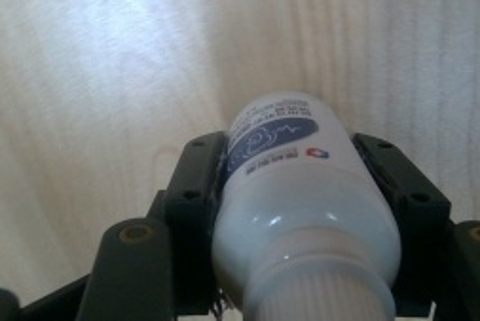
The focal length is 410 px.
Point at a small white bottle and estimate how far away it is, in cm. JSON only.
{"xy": [300, 207], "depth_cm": 6.7}
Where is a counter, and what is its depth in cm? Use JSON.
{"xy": [35, 65], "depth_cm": 11.3}
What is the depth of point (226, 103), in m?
0.12
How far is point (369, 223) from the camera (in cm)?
6.8
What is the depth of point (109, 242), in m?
0.07
